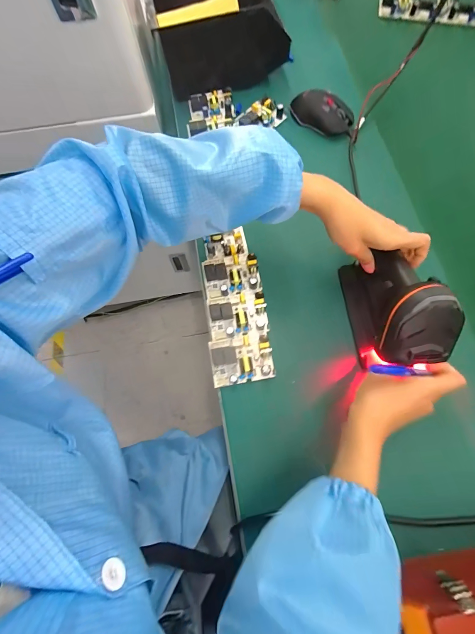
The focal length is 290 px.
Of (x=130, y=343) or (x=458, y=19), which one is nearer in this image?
(x=458, y=19)

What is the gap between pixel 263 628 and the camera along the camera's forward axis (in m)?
0.218

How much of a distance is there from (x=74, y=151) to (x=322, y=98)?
421 mm

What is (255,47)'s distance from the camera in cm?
49.9

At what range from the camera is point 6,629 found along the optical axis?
0.503 ft

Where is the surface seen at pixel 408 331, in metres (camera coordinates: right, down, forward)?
(0.172, 0.014, 0.294)

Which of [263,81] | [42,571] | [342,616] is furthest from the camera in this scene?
[263,81]

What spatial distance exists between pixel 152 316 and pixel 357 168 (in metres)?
0.947

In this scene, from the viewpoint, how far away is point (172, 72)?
0.529 meters

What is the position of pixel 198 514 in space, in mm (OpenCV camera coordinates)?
(-60, 304, 451)

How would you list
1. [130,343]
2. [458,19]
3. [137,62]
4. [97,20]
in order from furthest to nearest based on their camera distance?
[130,343] > [458,19] > [137,62] > [97,20]

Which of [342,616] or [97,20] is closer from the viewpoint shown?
[342,616]

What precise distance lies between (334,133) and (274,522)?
0.578m

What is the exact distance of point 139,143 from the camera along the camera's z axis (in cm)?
29.2

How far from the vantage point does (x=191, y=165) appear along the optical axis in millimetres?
288

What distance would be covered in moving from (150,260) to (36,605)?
801mm

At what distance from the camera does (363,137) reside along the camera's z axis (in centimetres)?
51.8

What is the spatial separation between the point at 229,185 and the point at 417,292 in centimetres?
21.7

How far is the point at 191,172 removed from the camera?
0.292m

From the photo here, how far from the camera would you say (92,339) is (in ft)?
3.844

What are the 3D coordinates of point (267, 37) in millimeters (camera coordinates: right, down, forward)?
(49, -463, 485)

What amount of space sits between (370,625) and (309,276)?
417 mm

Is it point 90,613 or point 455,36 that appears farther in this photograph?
point 455,36
